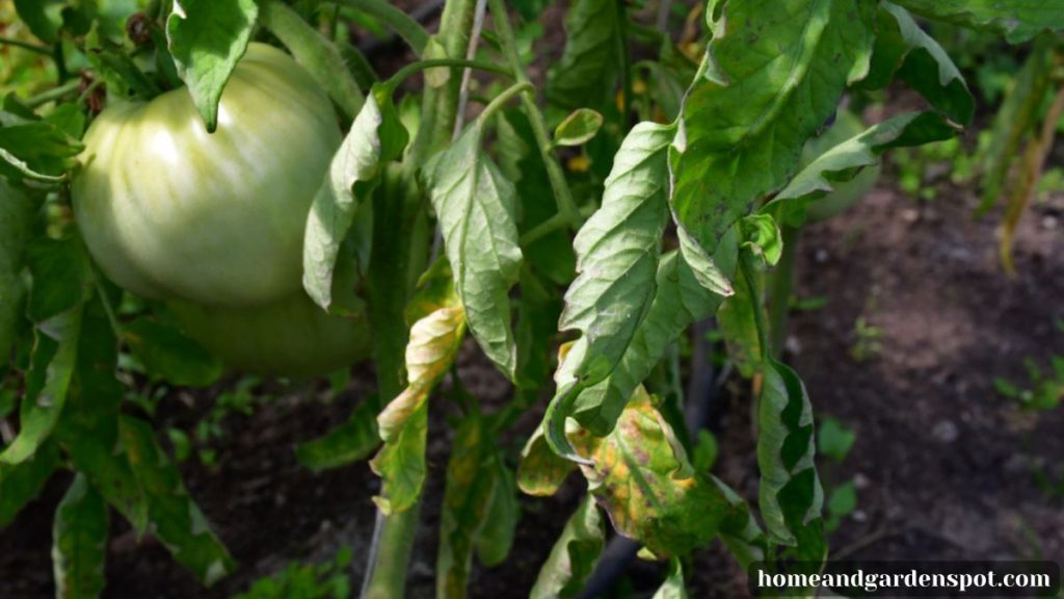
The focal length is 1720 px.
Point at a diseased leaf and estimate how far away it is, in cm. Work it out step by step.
Position in the image: (619, 253)
Endpoints: (587, 383), (652, 123)
Span in the image = sqrt((652 - 587)^2 + (383 - 123)^2) = 268 px
Real span ≈ 7.6 cm
Depth = focal length * real span / span in the image = 1720 * 7.6 / 268 = 48.8 cm
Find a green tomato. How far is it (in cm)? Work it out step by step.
Position in the image: (209, 186)
Endpoints: (98, 261), (329, 103)
Span in the image = sqrt((329 - 98)^2 + (261 - 103)^2) = 280 px
Real span ≈ 9.7 cm
Depth = focal length * real span / span in the image = 1720 * 9.7 / 280 = 59.6 cm
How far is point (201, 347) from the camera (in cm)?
70.1
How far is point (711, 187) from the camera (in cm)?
48.7
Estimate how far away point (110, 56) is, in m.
0.608
